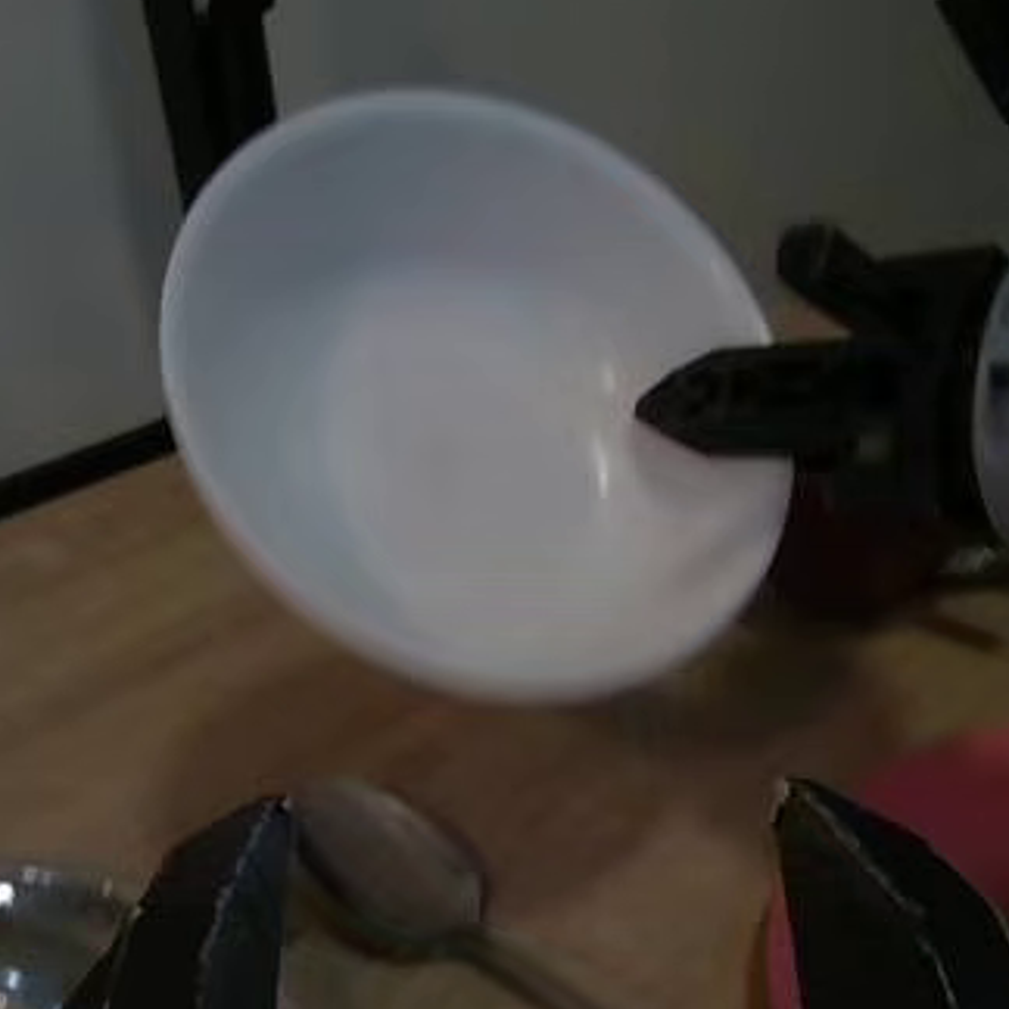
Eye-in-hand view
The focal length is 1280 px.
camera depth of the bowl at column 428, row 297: 33.2 cm
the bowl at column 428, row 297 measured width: 15.4 cm
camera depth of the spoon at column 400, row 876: 33.2 cm
